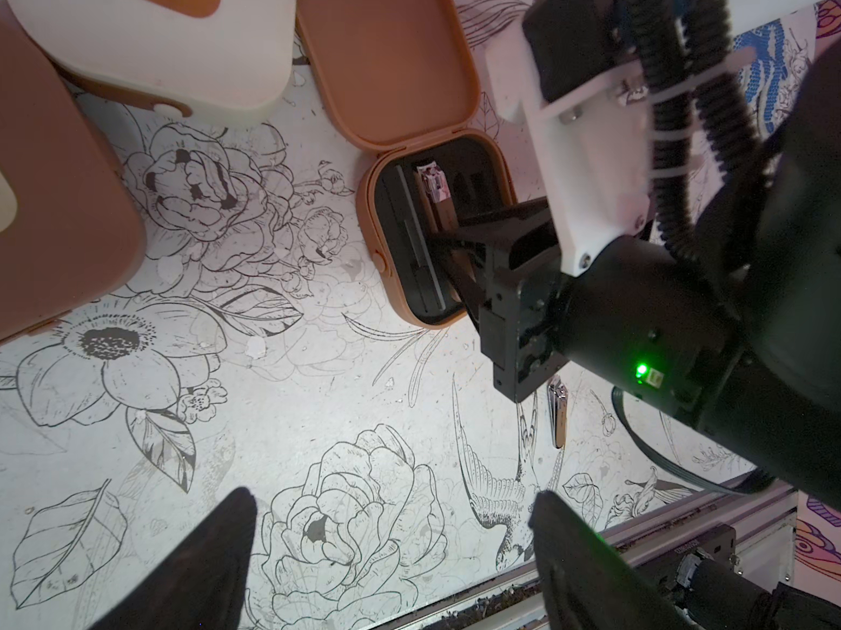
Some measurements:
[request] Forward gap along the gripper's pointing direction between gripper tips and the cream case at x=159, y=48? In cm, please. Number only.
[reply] 12.7
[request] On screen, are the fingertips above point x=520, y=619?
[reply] yes
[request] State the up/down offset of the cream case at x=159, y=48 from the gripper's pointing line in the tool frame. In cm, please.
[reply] up 11.1
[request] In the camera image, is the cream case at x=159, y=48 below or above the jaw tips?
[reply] above
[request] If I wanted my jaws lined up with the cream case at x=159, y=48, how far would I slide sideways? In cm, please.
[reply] left 10.3
